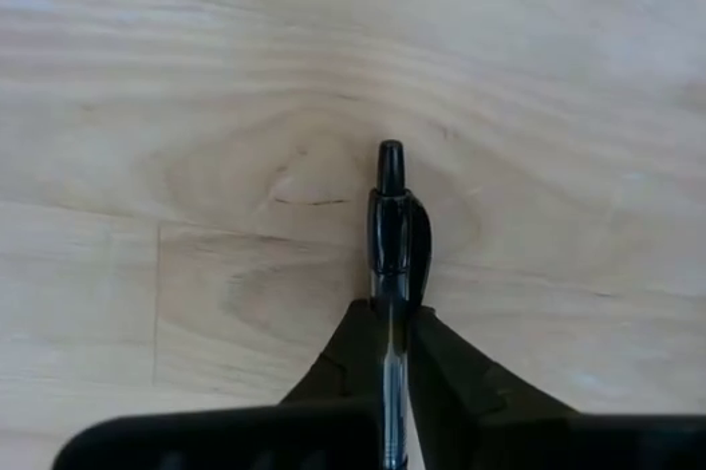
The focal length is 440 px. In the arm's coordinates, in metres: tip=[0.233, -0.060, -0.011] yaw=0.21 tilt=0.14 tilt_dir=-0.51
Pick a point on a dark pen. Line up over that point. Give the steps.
Dark pen: at (389, 280)
Going straight down, the gripper lands at: (396, 321)
Offset right in the picture ≈ -0.004 m
Offset up in the picture ≈ 0.015 m
Picture right, in the arm's axes = (cos(yaw), sin(yaw)) = (cos(0.21), sin(0.21)) = (0.978, 0.208)
Picture up, in the arm's axes = (-sin(yaw), cos(yaw)) = (-0.208, 0.978)
Move = offset right × picture right + offset up × picture up = -0.004 × (0.978, 0.208) + 0.015 × (-0.208, 0.978) = (-0.007, 0.014) m
Goal = tip + move = (0.233, -0.060) + (-0.007, 0.014) = (0.226, -0.046) m
Length of the move = √((-0.007)² + 0.014²) = 0.016 m
Lined up to begin with (within 0.02 m)? 0.016 < 0.02, so yes
